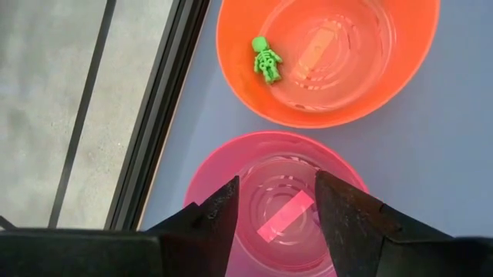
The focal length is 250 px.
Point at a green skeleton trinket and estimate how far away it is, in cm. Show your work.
Position in the image: (267, 60)
Opposite edges: (266, 39), (269, 84)
Size in pixels = √((269 − 266)² + (84 − 39)²) = 45 px
Physical size ≈ 3.3 cm
Distance from the camera = focal length × physical size / size in pixels = 250 × 3.3 / 45 = 18.3 cm
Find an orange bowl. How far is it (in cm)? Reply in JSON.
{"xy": [239, 85], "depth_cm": 15.9}
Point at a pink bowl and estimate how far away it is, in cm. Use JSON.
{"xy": [224, 165], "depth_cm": 17.1}
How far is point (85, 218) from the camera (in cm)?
139.6
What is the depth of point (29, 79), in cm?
160.8
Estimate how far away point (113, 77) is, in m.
1.354
